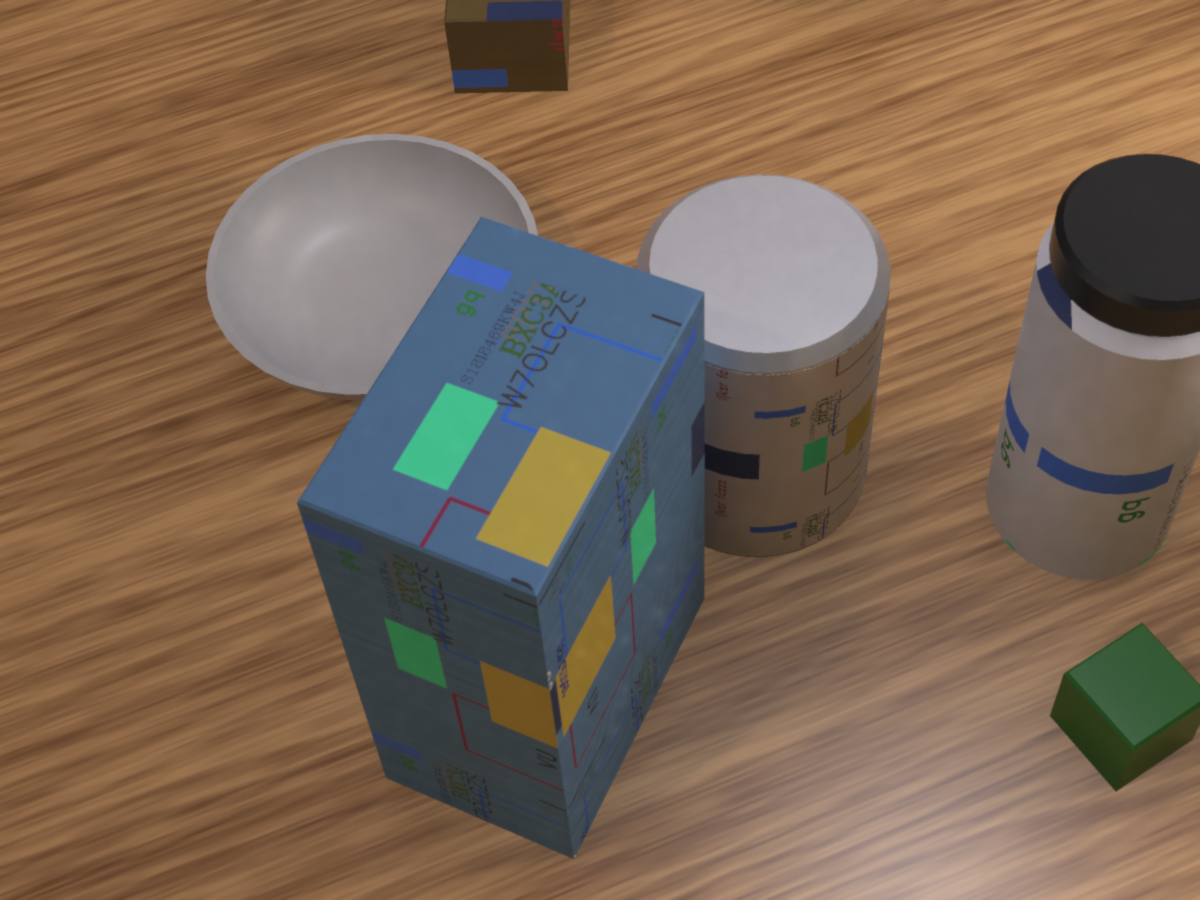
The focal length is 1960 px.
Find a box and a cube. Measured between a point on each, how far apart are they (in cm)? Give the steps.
Box: at (520, 529), depth ≈ 46.2 cm
Cube: at (1128, 706), depth ≈ 57.3 cm
Offset in the image plane ≈ 18.2 cm
Depth offset = 57.3 − 46.2 = 11.1 cm
Distance = √(offset in the image plane² + depth offset²) = √(18.2² + 11.1²) = 21.3 cm
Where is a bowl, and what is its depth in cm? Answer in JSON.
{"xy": [347, 254], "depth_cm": 71.5}
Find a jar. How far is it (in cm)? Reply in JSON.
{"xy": [1105, 374], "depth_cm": 53.7}
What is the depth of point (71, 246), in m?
0.728
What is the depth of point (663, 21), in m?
0.779
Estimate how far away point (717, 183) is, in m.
0.586
